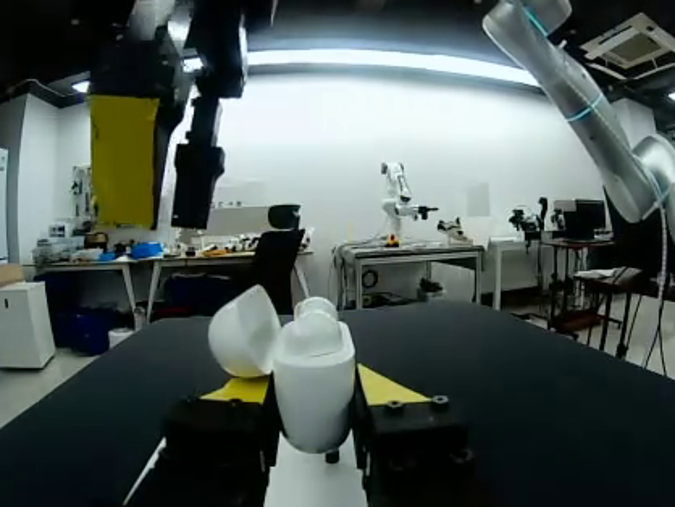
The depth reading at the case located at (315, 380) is 0.08 m.
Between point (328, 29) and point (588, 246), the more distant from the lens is point (328, 29).
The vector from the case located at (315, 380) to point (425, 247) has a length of 2.42 m.
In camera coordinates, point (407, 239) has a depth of 2.86 m.
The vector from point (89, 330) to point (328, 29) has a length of 3.37 m.
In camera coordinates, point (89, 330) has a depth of 2.15 m.
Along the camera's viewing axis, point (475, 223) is 2.68 m out.
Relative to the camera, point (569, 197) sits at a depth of 3.40 m.
